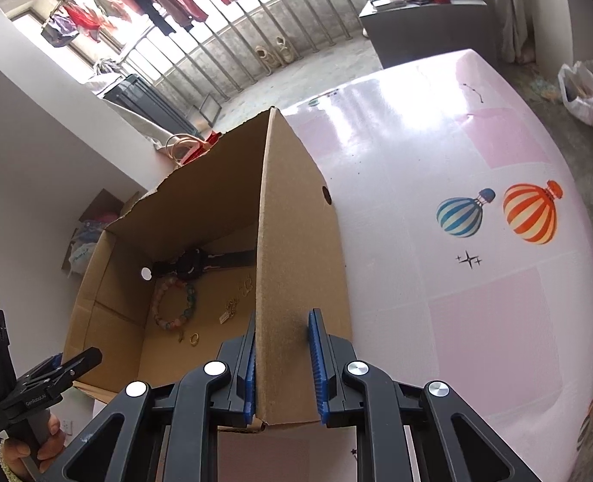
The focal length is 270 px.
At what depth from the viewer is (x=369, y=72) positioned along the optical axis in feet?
3.986

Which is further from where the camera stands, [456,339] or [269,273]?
[456,339]

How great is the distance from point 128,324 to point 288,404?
0.295m

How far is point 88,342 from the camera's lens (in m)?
0.217

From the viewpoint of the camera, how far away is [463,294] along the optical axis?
0.567 ft

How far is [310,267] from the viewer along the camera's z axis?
0.497 feet

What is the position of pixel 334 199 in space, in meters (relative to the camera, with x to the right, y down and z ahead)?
(0.041, -0.045, 0.281)

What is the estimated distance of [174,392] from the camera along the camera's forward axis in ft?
0.202

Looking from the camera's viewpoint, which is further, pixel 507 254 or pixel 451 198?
pixel 451 198

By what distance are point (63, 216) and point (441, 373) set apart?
1.658 metres

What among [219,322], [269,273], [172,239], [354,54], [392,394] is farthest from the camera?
[354,54]

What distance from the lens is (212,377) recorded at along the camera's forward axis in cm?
6.7

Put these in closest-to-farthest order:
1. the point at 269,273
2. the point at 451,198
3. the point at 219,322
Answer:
the point at 269,273, the point at 451,198, the point at 219,322

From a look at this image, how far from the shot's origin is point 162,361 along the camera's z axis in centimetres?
26.3

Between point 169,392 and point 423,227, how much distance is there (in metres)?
0.223

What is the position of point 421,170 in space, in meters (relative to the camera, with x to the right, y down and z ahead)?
(0.128, -0.074, 0.245)

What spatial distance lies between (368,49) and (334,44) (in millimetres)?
404

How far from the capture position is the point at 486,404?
0.405ft

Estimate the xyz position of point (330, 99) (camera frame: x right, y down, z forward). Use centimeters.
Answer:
(5.7, -23.5, 39.1)

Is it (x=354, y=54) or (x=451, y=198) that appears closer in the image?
(x=451, y=198)

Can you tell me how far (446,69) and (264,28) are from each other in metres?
1.856

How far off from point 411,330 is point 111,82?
7.324 feet

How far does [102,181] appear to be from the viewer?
0.944 metres
